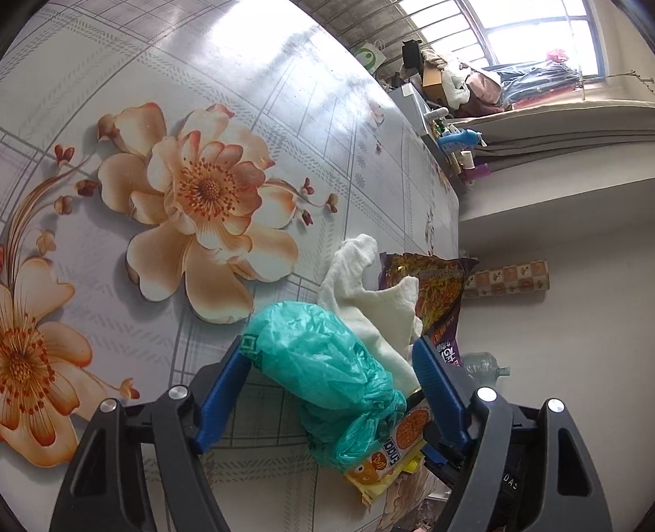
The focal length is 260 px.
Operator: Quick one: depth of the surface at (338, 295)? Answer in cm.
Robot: The depth of the surface at (338, 295) is 17.1 cm.
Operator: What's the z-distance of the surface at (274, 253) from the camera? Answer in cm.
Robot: The surface at (274, 253) lies at roughly 14.9 cm from the camera.
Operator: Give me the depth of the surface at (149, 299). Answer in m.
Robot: From where the picture was taken, the surface at (149, 299) is about 0.094 m away.
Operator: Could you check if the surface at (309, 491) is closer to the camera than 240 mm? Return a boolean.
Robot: true
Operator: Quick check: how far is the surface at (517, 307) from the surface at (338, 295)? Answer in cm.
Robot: The real-world distance between the surface at (517, 307) and the surface at (338, 295) is approximately 183.0 cm.
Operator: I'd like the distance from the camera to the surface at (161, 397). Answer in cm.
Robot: The camera is separated from the surface at (161, 397) by 6.5 cm.
